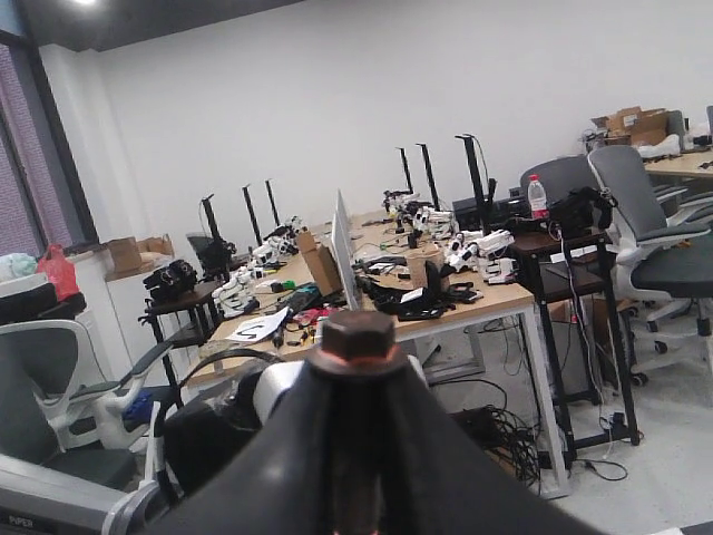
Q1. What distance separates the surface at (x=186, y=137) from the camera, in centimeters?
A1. Approximately 470.6 centimeters

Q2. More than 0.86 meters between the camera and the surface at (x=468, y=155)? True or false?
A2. True

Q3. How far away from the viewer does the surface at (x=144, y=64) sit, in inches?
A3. Approximately 181.5 inches

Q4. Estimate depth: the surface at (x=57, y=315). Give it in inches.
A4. Approximately 119.7 inches

